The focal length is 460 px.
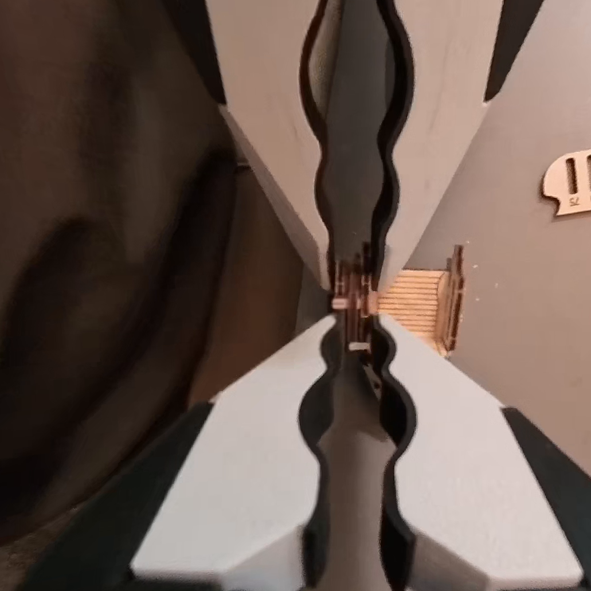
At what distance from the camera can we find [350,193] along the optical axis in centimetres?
19.2

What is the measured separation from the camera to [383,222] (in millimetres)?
133

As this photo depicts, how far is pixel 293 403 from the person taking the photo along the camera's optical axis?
0.093 metres

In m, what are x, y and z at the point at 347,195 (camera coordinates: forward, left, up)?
(0.192, -0.023, 0.038)

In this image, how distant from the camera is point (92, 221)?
0.673 ft

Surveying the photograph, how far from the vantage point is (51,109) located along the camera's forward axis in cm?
19.7

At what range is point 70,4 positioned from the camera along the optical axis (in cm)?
20.6

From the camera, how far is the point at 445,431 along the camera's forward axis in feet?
0.268

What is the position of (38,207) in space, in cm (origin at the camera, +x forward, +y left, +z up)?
(19.2, 9.2, 2.9)

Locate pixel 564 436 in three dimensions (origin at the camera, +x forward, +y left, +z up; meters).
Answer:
(0.161, -0.106, -0.056)

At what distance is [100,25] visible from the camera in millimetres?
214

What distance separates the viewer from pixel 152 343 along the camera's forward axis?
24.8cm
